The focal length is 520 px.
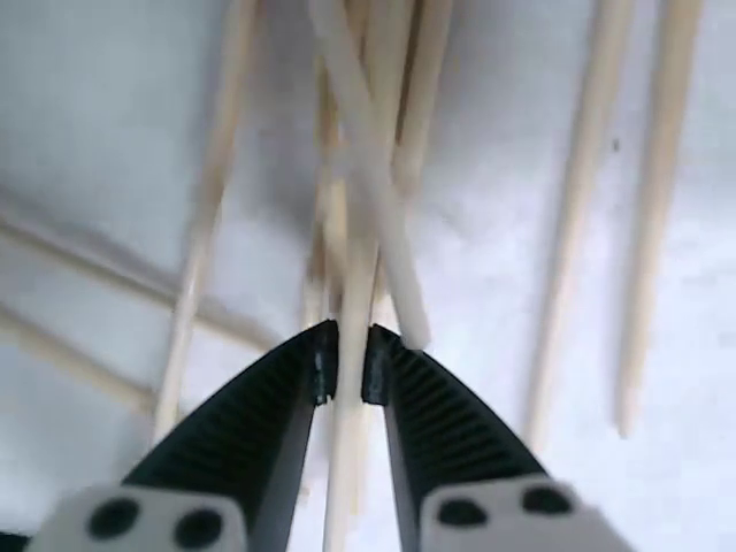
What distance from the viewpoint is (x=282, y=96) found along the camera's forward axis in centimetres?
11.2

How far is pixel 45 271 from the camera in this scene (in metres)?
0.14

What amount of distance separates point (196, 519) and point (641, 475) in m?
0.15

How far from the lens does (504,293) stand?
13.6 cm

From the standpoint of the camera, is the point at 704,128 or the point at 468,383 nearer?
the point at 704,128

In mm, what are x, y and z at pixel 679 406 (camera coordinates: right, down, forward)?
(89, 38, 154)

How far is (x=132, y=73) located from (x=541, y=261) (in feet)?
0.34

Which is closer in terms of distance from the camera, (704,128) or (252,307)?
(704,128)

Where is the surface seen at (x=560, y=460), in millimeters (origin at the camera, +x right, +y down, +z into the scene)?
(58, 58, 165)

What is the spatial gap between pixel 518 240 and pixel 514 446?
0.05 meters

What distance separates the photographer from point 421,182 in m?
0.12

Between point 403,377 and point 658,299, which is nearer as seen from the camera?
point 403,377

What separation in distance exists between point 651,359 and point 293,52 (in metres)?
0.12

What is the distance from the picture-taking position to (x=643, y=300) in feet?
0.45

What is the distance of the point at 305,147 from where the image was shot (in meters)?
0.12

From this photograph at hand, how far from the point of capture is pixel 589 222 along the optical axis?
12.5 centimetres

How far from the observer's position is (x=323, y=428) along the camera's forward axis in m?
0.16

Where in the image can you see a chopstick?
[344,483]
